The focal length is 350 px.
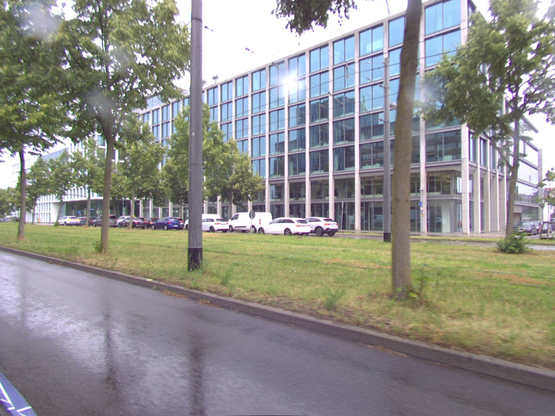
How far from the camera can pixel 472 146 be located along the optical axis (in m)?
38.5

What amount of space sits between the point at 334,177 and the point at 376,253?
35714mm

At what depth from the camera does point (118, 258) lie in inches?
368

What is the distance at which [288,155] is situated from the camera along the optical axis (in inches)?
1988

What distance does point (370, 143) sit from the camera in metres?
42.2

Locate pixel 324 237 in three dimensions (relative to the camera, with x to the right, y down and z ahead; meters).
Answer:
(2.59, 1.56, 19.17)

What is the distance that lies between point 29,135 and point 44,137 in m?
2.61

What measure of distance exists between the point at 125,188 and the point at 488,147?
50775 mm

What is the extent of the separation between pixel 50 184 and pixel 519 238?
168 feet

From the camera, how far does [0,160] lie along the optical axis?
2242 centimetres

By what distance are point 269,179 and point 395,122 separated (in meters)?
47.7

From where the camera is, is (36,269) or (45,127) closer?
(36,269)

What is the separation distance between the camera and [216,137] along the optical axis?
2519 centimetres

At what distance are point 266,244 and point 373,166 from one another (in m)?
30.5

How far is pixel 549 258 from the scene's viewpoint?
34.7 feet

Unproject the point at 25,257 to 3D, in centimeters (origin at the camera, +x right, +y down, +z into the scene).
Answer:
(-839, 159, 1133)

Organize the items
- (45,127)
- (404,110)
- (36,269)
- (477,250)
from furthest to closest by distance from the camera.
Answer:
1. (45,127)
2. (477,250)
3. (36,269)
4. (404,110)

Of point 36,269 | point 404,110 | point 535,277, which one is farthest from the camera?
point 36,269

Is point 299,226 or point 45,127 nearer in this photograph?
point 45,127

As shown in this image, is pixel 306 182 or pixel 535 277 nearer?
pixel 535 277

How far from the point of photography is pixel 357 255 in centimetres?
1051

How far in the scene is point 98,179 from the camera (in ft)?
123

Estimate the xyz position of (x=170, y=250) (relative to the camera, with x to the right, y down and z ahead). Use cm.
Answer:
(-385, 149, 1231)
